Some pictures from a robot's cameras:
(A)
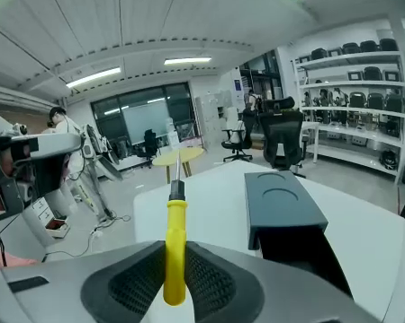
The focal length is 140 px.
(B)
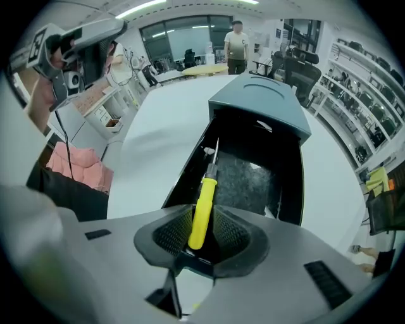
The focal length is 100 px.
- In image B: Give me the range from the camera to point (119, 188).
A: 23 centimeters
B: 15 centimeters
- B
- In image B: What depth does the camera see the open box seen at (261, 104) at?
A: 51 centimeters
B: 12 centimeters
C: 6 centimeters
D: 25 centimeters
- B
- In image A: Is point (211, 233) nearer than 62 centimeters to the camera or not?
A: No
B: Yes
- B
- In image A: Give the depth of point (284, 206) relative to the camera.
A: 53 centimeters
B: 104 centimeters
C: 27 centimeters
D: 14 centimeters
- C
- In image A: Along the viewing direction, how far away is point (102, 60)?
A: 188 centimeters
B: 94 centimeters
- A
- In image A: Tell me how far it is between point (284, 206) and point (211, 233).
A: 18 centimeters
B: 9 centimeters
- A
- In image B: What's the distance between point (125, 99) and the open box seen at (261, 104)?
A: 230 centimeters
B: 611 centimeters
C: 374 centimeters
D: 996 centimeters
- C
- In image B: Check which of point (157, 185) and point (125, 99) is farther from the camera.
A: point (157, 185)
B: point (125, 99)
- B
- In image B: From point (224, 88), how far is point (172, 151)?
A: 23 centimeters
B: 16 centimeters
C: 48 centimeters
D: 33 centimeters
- B
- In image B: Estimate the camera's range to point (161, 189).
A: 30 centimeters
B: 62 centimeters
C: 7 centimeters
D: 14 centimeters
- D
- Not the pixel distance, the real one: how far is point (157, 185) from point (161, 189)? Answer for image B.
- 1 centimeter
